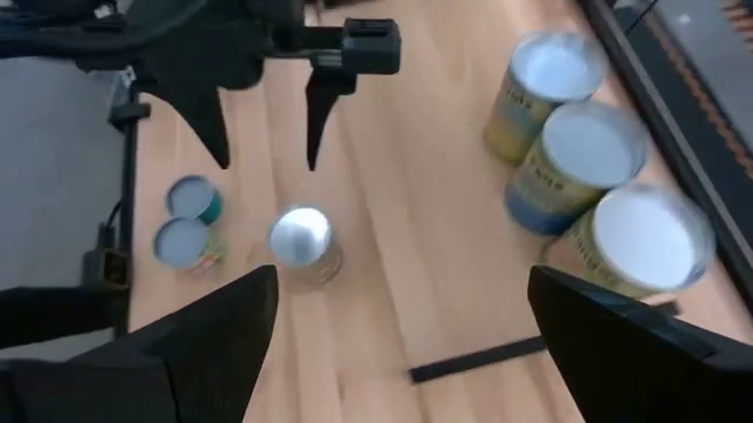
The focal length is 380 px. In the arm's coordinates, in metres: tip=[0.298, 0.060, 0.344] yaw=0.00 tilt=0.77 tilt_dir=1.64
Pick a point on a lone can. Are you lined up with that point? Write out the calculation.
Lone can: pixel (305, 243)
Spot straight below the gripper: (404, 343)
Gap right in the image ≈ -0.098 m
Gap up in the image ≈ 0.103 m
Image right, in the arm's axes = (cos(yaw), sin(yaw)) = (cos(0.00), sin(0.00)) = (1.000, 0.000)
Image up, in the arm's axes = (-sin(yaw), cos(yaw)) = (0.000, 1.000)
Move = gap right × image right + gap up × image up = -0.098 × (1.000, 0.000) + 0.103 × (0.000, 1.000) = (-0.098, 0.103) m
Goal = tip + move = (0.298, 0.060) + (-0.098, 0.103) = (0.200, 0.163) m
Distance to move = √((-0.098)² + 0.103²) = 0.142 m
Lined up (within 0.02 m)? 0.142 ≥ 0.02, so no
